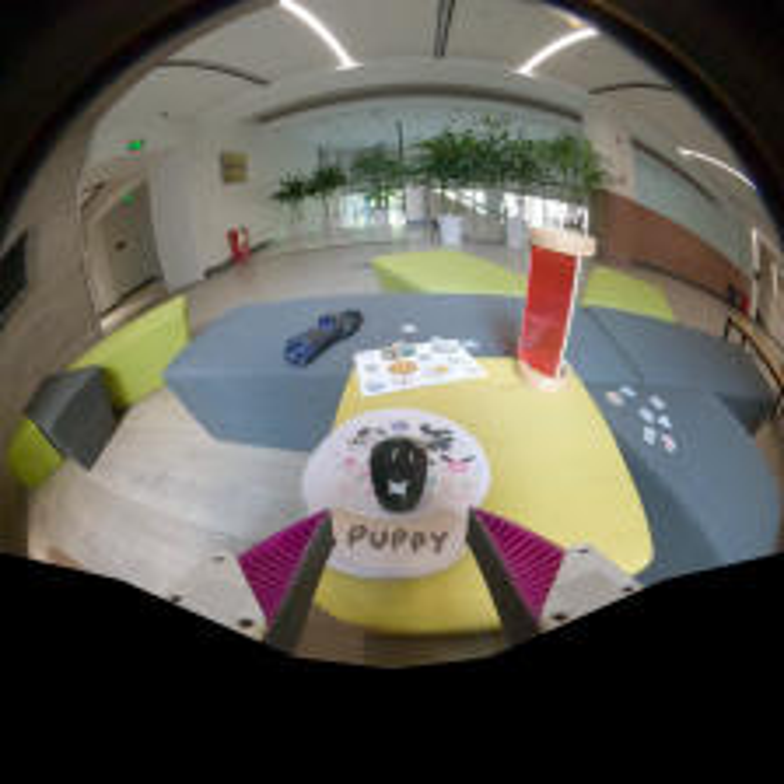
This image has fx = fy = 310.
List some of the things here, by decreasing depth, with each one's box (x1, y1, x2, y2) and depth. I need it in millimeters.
- green potted plant: [273, 172, 308, 234], 5104 mm
- green potted plant: [308, 164, 346, 231], 5008 mm
- green potted plant: [350, 144, 406, 224], 4872 mm
- red fire extinguisher box: [228, 228, 252, 262], 4282 mm
- green potted plant: [413, 130, 480, 245], 2845 mm
- green ottoman: [374, 248, 528, 298], 1178 mm
- green ottoman: [581, 266, 676, 322], 1058 mm
- black computer mouse: [371, 438, 427, 511], 312 mm

